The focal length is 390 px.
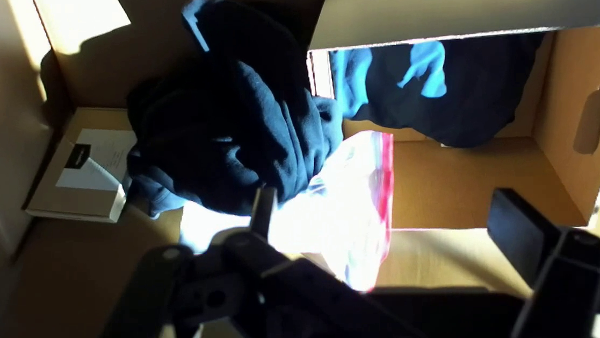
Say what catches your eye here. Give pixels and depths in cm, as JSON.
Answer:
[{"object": "open cardboard box", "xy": [428, 13], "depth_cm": 53.2}, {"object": "small flat carton", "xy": [85, 169], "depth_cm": 75.6}]

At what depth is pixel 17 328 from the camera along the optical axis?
24.92 inches

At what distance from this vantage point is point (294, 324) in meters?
0.10

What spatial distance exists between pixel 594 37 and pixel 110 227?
0.83 meters

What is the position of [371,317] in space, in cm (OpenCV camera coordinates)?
(1.4, 2.9, 7.8)

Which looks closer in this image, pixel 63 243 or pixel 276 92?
pixel 276 92

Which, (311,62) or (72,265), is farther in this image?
(72,265)

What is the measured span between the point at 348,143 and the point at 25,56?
24.38 inches

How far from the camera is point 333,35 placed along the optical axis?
1.672ft

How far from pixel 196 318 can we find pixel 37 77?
0.83 metres

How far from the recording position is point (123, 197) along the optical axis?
2.407 ft

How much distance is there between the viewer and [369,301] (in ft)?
0.27

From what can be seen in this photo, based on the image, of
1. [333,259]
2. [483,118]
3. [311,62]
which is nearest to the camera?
[311,62]

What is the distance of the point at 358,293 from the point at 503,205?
0.09 m

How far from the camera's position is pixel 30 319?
639mm

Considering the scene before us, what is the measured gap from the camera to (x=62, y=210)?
724mm

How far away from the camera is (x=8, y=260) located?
70.8 centimetres

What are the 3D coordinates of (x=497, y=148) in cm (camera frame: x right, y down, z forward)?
(39.4, -4.0, 77.3)
